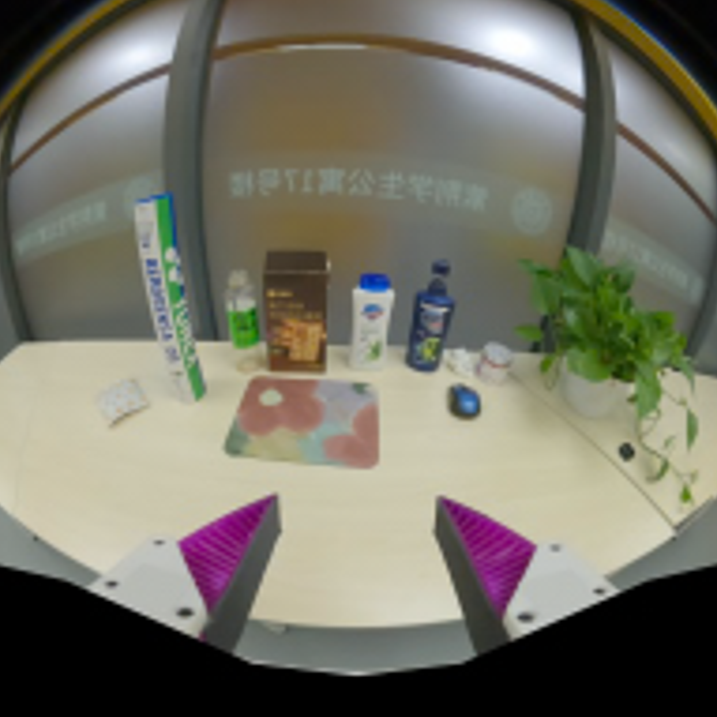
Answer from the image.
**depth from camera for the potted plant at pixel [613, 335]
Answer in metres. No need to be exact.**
approx. 0.47 metres

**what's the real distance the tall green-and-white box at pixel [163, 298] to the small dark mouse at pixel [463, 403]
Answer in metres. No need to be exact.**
approx. 0.55 metres

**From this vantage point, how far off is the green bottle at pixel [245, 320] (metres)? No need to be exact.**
approx. 0.60 metres

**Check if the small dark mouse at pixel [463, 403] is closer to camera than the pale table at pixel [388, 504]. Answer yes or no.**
no

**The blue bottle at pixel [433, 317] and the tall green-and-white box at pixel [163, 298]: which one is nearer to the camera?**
the tall green-and-white box

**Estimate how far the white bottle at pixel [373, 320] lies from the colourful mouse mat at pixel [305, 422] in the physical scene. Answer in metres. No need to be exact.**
approx. 0.23 metres

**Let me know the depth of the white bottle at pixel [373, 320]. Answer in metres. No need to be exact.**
approx. 0.62 metres

